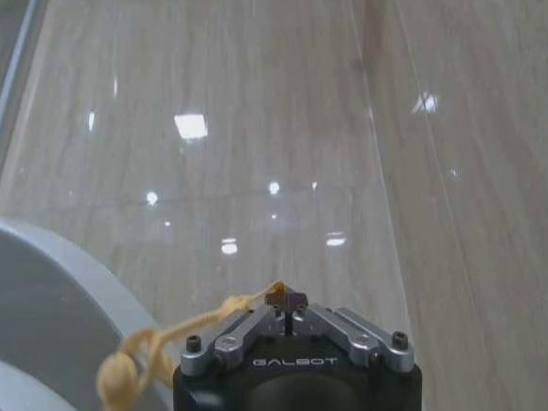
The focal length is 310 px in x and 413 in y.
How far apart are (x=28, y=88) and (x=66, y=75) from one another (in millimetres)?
118

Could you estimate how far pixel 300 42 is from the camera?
95.5 cm

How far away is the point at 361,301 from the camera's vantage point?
0.695m

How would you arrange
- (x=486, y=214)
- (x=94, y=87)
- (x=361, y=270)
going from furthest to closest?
(x=94, y=87) → (x=361, y=270) → (x=486, y=214)

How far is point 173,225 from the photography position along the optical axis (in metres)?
0.774

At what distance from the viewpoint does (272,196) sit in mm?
788

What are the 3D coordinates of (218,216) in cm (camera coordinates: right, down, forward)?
(-14.1, 2.1, 77.6)

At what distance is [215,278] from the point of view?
725 millimetres

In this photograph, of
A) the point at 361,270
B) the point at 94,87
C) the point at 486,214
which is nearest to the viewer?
the point at 486,214

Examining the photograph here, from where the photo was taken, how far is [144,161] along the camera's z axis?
33.00 inches

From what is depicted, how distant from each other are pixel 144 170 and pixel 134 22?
0.440 m

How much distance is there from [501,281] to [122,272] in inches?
29.68

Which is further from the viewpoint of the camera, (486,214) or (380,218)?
(380,218)

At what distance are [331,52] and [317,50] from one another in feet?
0.142

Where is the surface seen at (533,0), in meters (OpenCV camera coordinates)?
(0.282, -0.167, 0.333)

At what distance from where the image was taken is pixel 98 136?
0.873m

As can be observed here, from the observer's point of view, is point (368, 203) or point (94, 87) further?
point (94, 87)

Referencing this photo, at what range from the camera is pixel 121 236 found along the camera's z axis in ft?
2.536

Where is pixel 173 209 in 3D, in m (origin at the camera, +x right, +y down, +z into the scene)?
(-0.258, 0.008, 0.788)

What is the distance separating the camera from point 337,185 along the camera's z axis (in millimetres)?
788

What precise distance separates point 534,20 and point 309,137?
541 mm

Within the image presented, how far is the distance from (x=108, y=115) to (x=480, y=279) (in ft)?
3.110

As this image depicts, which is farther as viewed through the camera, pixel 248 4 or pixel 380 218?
pixel 248 4
